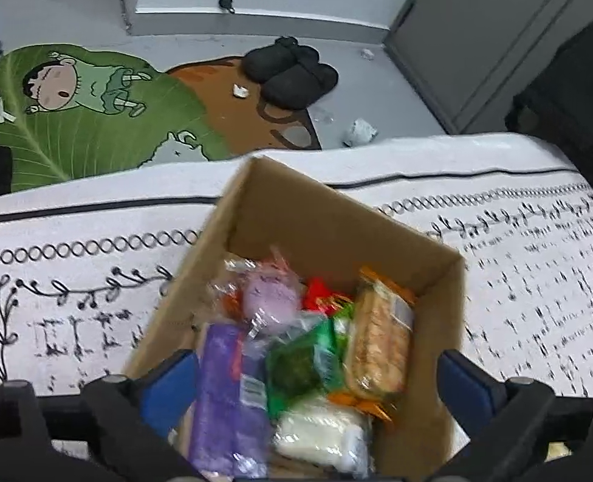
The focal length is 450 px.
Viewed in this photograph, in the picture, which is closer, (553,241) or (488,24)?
(553,241)

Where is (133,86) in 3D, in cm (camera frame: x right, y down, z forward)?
(-40.5, -37.9, 101.9)

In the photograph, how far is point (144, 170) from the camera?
1.127 feet

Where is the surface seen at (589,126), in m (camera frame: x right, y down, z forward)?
(0.403, -0.161, 0.516)

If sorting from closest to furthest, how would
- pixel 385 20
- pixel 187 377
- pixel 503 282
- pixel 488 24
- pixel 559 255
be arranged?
1. pixel 187 377
2. pixel 503 282
3. pixel 559 255
4. pixel 488 24
5. pixel 385 20

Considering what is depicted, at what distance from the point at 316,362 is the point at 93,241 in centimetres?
17.9

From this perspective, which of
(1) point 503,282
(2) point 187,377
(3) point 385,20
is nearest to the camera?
(2) point 187,377

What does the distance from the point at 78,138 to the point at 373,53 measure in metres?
1.070

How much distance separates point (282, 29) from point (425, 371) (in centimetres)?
130.7

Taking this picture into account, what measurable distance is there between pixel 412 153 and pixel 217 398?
1.078 feet

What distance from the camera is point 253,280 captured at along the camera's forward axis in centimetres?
27.7

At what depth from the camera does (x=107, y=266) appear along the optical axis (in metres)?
0.294

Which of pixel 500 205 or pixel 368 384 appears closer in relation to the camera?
pixel 368 384

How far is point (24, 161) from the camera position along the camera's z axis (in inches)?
31.70

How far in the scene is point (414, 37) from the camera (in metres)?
1.430

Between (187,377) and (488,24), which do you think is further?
(488,24)

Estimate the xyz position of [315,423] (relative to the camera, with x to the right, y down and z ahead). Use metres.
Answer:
(0.011, 0.108, 0.252)

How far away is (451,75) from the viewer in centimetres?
132.8

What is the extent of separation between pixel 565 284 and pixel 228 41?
3.769 ft

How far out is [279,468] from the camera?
0.246m

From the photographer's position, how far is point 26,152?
81.8 cm

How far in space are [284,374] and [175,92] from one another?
97.0 cm

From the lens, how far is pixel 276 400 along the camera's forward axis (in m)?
0.243
